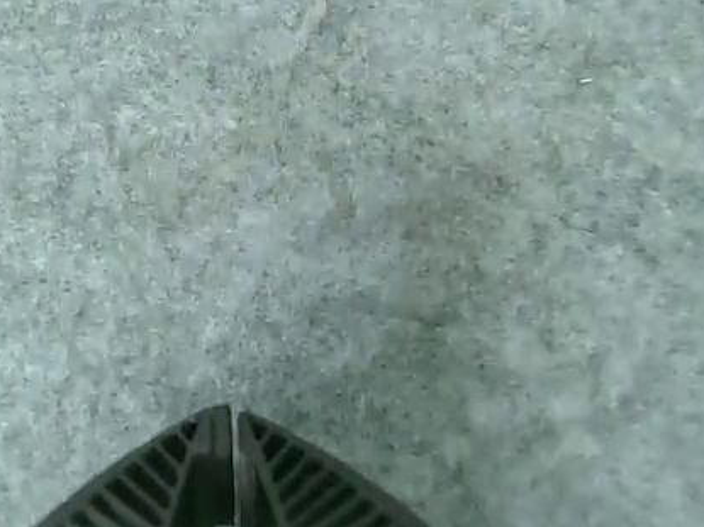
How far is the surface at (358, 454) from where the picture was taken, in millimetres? The depth is 158 millimetres.
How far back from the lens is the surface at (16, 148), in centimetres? Roughly 17.3 centimetres from the viewpoint.
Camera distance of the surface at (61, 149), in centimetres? Looks like 17.4 centimetres.
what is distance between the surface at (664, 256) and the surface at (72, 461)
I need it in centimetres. Approximately 14.0 centimetres.
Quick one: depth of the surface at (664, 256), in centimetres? Close to 18.7 centimetres.
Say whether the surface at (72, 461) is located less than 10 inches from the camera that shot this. yes
